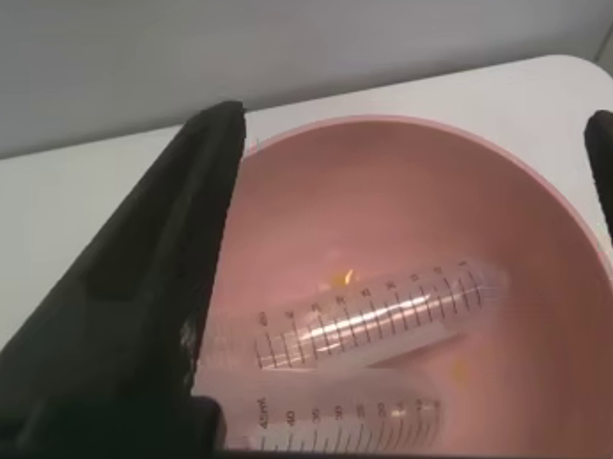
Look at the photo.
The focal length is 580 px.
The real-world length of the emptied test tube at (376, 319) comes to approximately 11.1 cm.
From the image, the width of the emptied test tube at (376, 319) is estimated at 3.0 cm.
